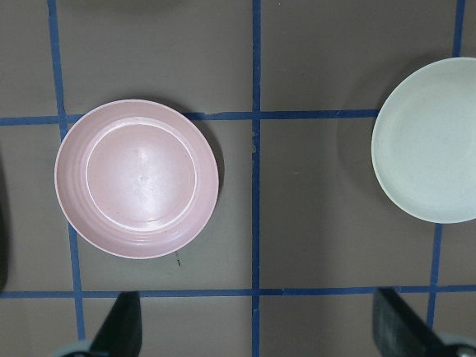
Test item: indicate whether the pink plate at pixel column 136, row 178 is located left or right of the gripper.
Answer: Left
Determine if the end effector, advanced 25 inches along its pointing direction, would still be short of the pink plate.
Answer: Nope
